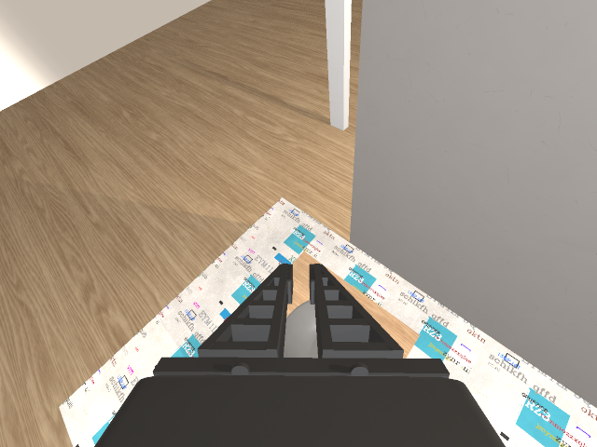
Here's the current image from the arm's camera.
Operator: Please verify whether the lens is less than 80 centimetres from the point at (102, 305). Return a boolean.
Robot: False
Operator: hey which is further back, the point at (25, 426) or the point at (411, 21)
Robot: point at (25, 426)
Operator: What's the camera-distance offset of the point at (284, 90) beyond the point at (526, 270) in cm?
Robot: 162.8
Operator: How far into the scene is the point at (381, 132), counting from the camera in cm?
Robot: 68.0
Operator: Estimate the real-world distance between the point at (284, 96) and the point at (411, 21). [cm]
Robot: 198.1
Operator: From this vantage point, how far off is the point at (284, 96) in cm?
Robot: 225.1
